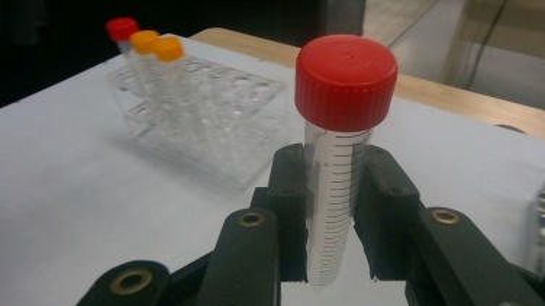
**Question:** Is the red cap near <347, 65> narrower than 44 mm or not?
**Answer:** yes

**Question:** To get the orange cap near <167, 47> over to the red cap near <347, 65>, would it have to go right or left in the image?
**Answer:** right

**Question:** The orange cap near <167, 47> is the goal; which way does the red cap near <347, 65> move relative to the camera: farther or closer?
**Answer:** farther

